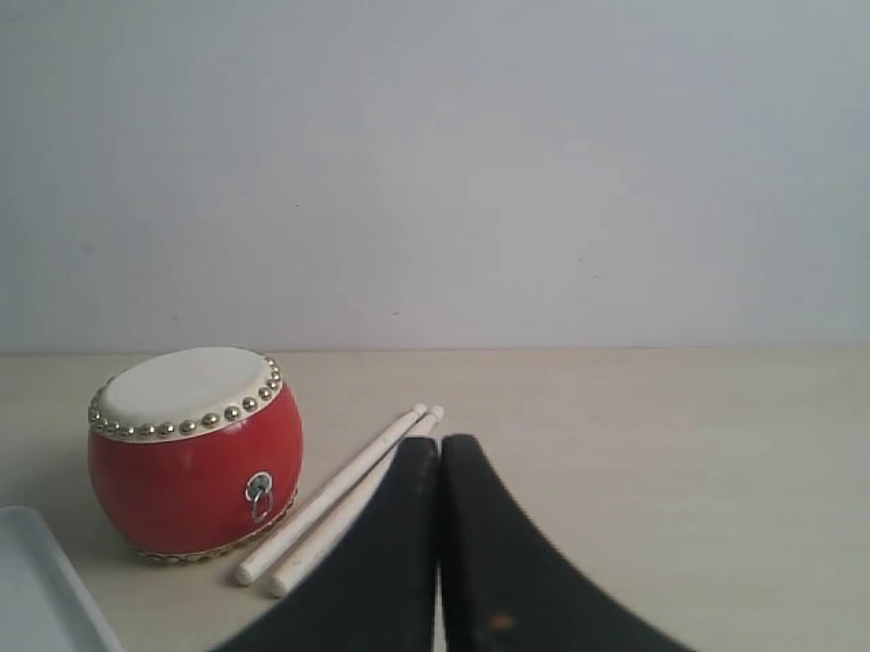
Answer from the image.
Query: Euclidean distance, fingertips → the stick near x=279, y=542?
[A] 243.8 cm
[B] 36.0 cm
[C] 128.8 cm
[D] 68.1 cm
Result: B
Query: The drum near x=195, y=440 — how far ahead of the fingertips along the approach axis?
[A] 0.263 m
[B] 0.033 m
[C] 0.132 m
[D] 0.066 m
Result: A
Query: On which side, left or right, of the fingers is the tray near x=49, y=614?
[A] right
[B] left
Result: B
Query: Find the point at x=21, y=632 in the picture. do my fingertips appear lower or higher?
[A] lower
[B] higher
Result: B
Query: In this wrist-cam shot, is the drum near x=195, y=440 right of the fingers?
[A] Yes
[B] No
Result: B
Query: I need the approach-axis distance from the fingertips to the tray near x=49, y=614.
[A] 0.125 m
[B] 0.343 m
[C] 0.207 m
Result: C
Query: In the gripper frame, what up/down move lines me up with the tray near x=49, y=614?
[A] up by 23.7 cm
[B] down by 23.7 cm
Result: B
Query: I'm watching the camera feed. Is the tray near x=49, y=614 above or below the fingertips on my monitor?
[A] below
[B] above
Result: A
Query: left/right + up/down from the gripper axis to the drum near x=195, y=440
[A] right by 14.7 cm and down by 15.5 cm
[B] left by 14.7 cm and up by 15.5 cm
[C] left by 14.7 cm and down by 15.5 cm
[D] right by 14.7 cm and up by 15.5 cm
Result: C
